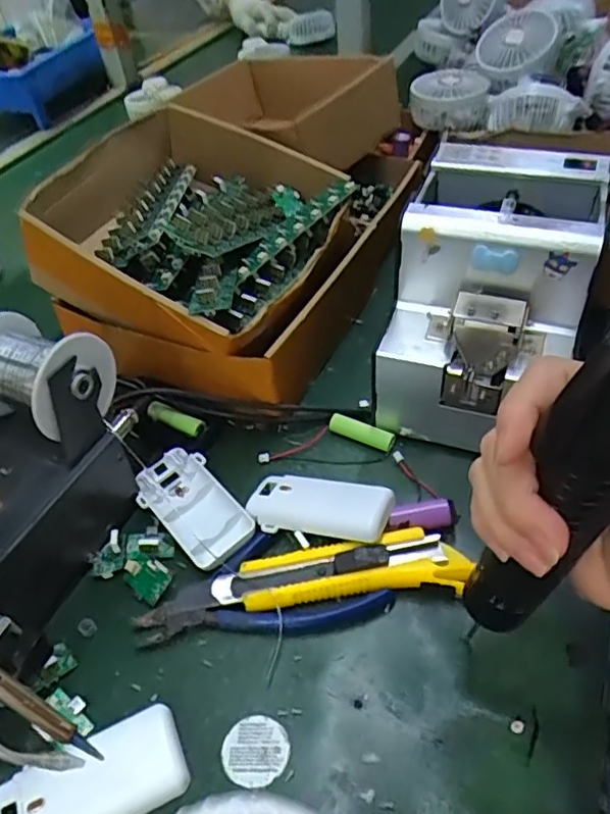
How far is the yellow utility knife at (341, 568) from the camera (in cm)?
37.5
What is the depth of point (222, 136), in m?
0.448
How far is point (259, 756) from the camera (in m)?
0.315
